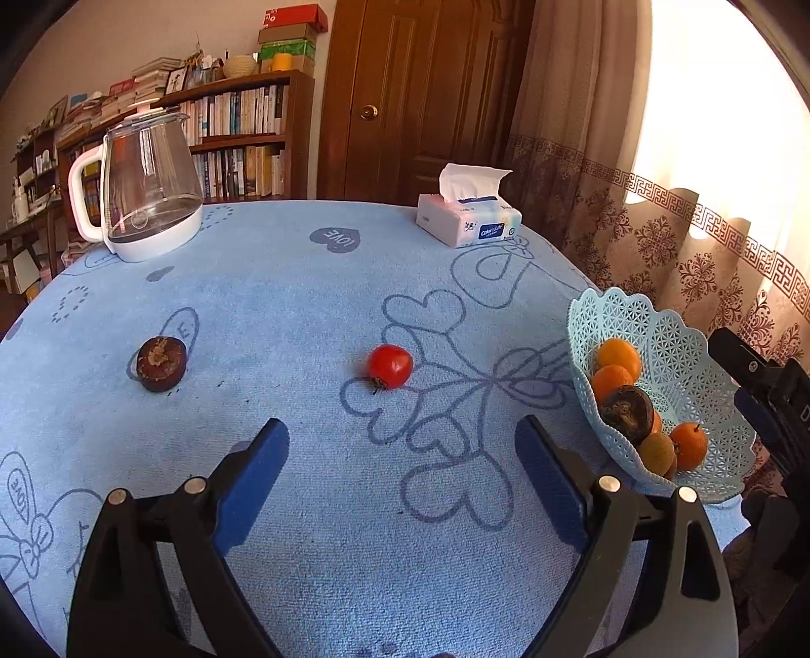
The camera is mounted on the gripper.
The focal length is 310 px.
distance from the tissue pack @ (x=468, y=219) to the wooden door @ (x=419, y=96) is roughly 1.074 m
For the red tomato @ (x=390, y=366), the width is 0.030 m.
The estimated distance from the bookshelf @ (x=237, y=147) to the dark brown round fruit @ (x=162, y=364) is 1.224 m.
